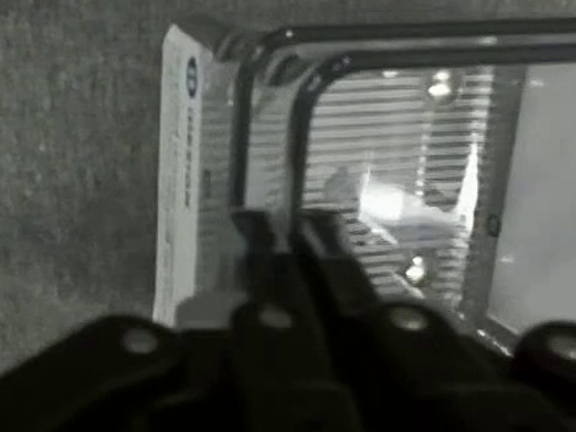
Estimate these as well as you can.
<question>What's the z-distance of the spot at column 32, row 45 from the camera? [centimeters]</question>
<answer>About 24.8cm</answer>
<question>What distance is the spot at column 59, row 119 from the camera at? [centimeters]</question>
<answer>About 25.8cm</answer>
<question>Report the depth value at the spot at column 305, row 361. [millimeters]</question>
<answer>About 117mm</answer>
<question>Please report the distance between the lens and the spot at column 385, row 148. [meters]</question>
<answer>About 0.268m</answer>
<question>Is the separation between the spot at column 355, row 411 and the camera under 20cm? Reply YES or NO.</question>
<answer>YES</answer>
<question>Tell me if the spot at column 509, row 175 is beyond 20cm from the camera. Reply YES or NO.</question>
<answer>YES</answer>
